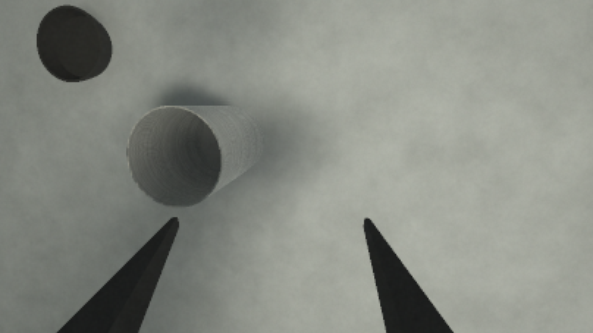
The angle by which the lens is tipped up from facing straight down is 15°.
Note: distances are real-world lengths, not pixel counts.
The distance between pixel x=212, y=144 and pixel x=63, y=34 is 26 cm.
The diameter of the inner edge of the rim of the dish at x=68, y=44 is 9 cm.
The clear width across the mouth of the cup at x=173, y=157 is 9 cm.
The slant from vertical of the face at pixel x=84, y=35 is 90°.
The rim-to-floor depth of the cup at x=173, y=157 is 14 cm.
